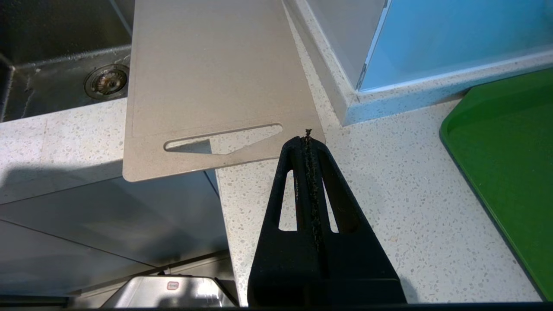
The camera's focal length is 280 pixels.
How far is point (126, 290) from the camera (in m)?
0.878
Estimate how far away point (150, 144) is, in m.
0.352
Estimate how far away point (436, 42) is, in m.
0.290
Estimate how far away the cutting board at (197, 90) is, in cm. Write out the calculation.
Physical size ≈ 25.5 cm
Opposite edges: (128, 90), (309, 90)
Apparent size = 309 − 128 = 181 px
Distance from the camera = focal length × physical size / apparent size = 280 × 25.5 / 181 = 39.4 cm
